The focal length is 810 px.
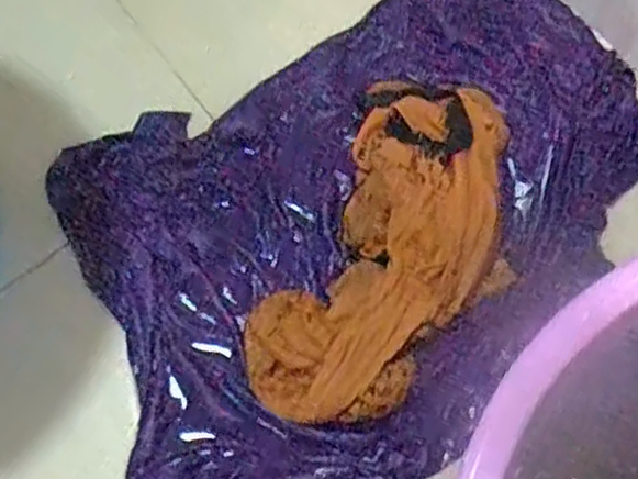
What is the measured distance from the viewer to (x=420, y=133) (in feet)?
1.93

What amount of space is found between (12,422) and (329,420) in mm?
453

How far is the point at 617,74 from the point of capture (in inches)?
25.27

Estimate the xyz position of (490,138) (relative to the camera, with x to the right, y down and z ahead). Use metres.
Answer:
(0.130, -0.076, 0.610)

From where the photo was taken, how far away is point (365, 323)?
22.20 inches

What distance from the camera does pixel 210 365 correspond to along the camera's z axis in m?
0.59

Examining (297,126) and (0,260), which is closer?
(297,126)

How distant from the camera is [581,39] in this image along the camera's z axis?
25.72 inches

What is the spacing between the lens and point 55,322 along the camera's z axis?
2.991 feet

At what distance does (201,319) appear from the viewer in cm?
60.5

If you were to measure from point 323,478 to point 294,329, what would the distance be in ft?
0.35

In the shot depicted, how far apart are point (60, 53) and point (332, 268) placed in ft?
1.18

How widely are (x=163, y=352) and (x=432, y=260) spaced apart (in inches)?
8.16

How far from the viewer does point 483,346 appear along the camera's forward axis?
0.59m

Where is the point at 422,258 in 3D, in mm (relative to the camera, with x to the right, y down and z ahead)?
(73, 14, 568)

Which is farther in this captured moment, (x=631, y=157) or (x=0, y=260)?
(x=0, y=260)

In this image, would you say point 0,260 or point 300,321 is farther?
point 0,260

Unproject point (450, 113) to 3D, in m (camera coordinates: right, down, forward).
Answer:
(0.099, -0.094, 0.603)

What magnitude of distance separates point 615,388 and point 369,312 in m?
0.18

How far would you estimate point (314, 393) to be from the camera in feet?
1.83

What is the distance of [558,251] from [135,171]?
13.01 inches

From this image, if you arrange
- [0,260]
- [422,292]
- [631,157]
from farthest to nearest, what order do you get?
[0,260], [631,157], [422,292]

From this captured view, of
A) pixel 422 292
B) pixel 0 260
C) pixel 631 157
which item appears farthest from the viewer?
pixel 0 260
